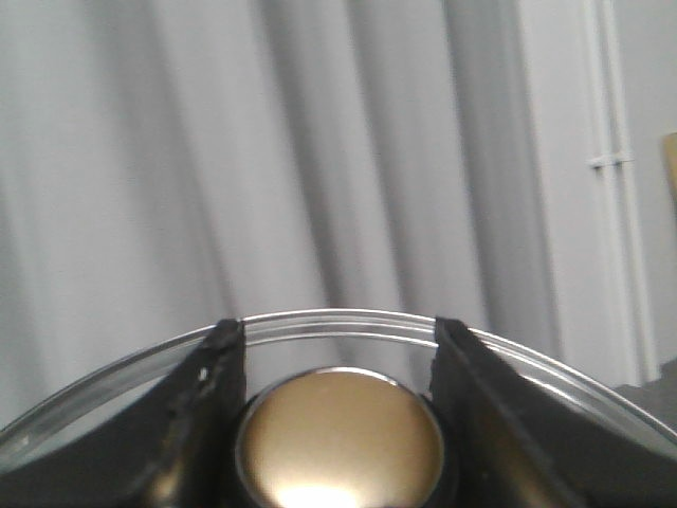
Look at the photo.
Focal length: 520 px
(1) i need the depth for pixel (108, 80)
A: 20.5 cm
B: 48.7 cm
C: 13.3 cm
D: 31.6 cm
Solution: B
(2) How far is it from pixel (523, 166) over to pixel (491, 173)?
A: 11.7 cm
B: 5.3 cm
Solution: B
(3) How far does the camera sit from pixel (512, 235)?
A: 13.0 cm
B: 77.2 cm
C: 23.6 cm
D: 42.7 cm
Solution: B
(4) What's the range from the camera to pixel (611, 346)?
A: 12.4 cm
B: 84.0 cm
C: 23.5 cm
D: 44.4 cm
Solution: B
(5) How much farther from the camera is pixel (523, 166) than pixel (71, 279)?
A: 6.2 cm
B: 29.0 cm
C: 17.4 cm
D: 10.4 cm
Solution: B
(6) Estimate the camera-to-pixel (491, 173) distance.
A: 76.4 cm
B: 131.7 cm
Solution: A
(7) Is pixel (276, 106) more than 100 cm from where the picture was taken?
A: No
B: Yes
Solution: A
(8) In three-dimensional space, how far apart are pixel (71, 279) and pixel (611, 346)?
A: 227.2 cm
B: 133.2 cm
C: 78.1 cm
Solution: C
